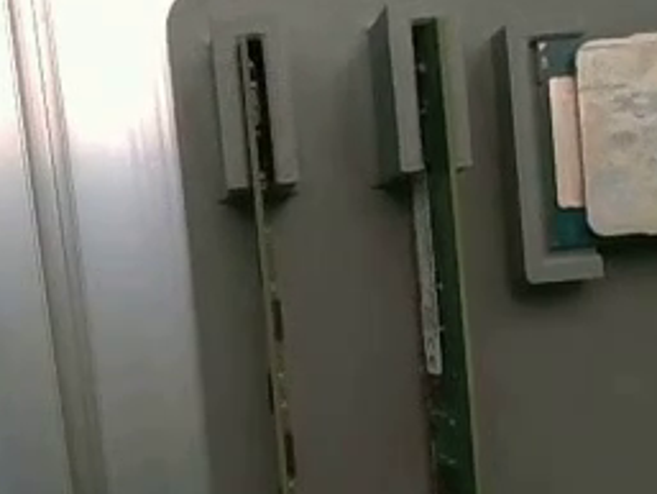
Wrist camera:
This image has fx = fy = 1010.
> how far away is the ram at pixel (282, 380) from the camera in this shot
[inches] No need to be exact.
Approximately 9 in
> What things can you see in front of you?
Two thin circuit boards standing in slotted grey holders, a chip with a metal lid in another grey holder, and a shiny metal surface on the left.
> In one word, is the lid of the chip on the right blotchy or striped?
Blotchy
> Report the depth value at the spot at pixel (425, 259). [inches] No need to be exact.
Approximately 9 in
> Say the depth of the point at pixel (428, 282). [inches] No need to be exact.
Approximately 9 in
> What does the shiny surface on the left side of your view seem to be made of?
Brushed or polished metal
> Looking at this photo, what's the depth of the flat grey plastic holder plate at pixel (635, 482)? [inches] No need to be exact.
Approximately 10 in
